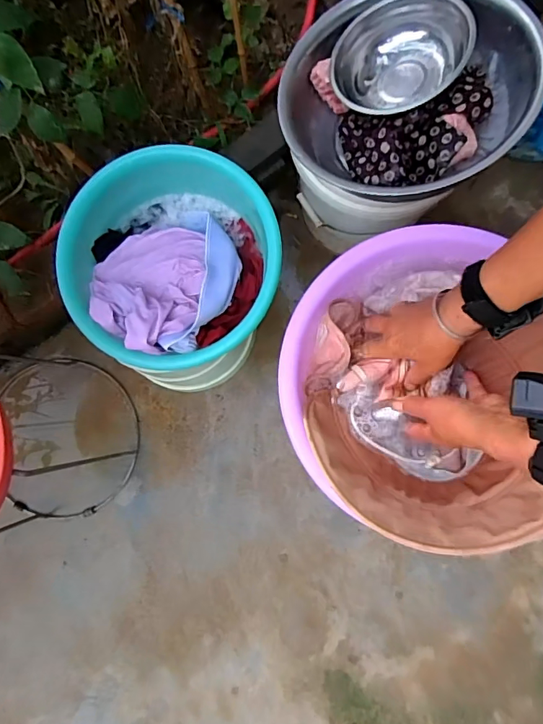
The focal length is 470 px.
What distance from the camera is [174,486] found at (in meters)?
1.048

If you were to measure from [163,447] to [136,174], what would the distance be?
57.6 centimetres

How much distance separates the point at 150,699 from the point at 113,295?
843mm

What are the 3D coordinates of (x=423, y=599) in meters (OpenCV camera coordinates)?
(0.321, 0.502, 1.003)

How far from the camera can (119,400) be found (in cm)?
105.3

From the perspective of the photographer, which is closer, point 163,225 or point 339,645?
point 163,225

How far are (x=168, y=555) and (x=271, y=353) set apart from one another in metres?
0.491

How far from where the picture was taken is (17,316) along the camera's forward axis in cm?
97.3

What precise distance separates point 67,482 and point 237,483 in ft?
1.244

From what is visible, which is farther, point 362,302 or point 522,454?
point 362,302

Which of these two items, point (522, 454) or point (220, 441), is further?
point (220, 441)

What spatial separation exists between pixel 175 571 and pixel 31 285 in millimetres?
670

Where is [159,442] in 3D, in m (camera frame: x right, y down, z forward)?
(-0.250, 0.181, 1.059)

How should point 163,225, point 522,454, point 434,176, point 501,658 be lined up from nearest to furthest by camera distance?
1. point 522,454
2. point 434,176
3. point 163,225
4. point 501,658

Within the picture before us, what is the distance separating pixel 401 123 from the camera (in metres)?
0.695

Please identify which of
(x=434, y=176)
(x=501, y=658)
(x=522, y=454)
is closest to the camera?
(x=522, y=454)

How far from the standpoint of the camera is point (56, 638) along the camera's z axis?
1.000m

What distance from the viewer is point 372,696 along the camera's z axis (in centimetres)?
96.1

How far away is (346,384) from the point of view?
54.5 centimetres

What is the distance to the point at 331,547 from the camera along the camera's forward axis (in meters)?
1.035

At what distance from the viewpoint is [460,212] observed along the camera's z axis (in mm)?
1110

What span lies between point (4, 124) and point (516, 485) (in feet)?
2.792

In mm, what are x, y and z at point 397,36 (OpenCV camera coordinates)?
(197, -510, 743)
